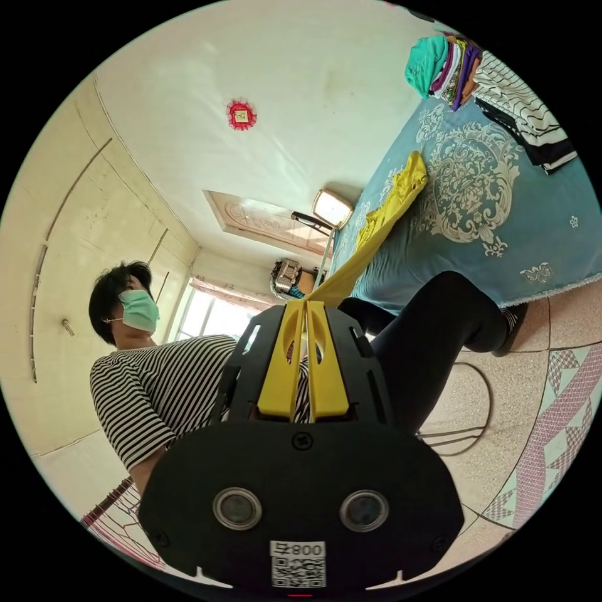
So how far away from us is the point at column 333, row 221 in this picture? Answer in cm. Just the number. 198.7
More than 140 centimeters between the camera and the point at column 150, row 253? yes
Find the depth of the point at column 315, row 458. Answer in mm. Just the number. 40
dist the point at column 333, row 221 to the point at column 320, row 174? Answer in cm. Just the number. 62.2
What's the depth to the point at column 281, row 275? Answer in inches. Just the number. 139.5
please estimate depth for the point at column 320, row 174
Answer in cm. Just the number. 147.3
